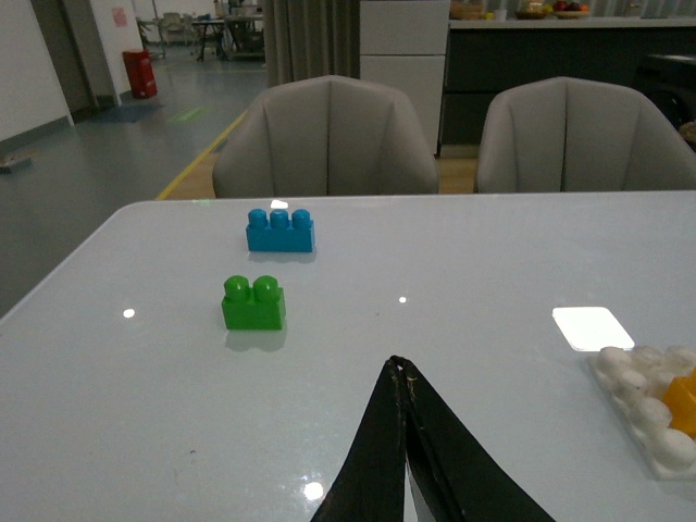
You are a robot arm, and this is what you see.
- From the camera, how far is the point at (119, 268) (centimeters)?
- 62.8 cm
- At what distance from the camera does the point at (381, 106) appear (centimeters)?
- 91.7 cm
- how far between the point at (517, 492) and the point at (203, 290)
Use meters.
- 0.550 m
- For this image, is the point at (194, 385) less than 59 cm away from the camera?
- yes
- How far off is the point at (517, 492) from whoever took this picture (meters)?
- 0.064 m
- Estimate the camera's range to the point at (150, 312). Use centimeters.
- 53.2 cm
